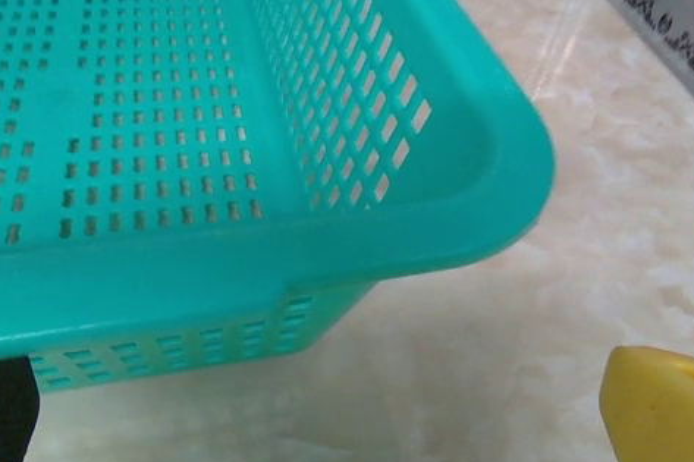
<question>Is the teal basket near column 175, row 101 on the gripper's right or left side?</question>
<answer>left</answer>
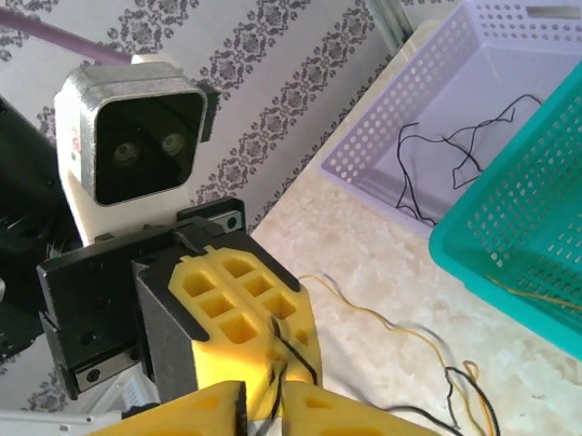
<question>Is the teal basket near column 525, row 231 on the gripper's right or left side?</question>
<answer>right</answer>
